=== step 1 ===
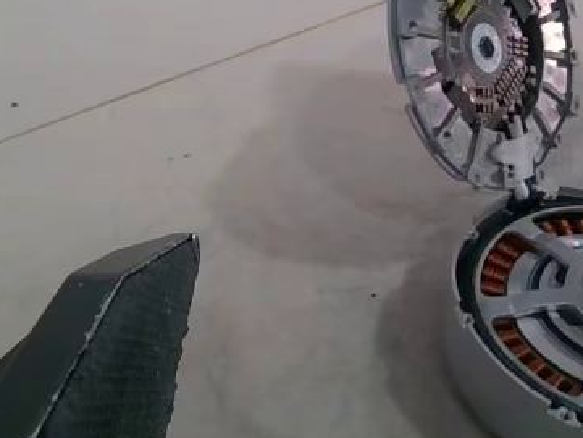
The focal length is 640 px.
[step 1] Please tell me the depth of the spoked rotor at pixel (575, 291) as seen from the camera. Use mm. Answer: It's 173 mm away.
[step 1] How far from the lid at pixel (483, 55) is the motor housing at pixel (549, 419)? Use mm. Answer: Around 112 mm.
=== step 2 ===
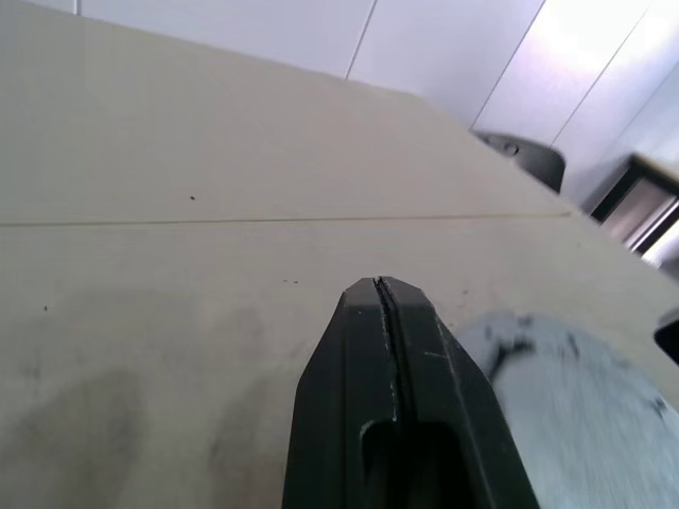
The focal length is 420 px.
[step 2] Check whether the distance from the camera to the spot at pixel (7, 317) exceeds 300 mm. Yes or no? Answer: no
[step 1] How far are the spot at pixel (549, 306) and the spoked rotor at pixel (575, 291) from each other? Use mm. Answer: It's about 10 mm.
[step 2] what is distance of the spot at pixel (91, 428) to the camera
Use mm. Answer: I'd estimate 142 mm.
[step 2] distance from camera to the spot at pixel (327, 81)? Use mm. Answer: It's about 644 mm away.
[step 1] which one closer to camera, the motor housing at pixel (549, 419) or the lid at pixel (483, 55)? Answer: The motor housing is closer.
